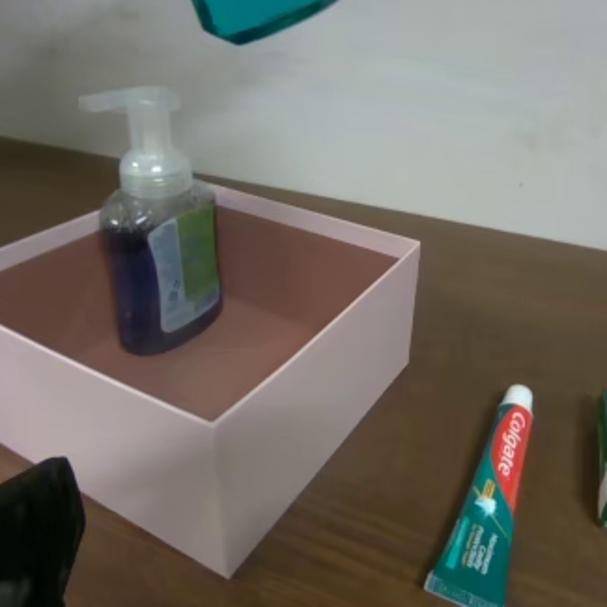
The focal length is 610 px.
> How far must I push the gripper forward so the fingertips line up with the toothpaste tube near column 465, row 579?
1. 22.3 centimetres
2. 11.1 centimetres
2
> Where do I need to move, side to side and up and down, to be pointing at the toothpaste tube near column 465, row 579?
1. right: 4.0 centimetres and up: 16.1 centimetres
2. left: 4.0 centimetres and up: 16.1 centimetres
3. left: 4.0 centimetres and down: 16.1 centimetres
4. right: 4.0 centimetres and down: 16.1 centimetres
4
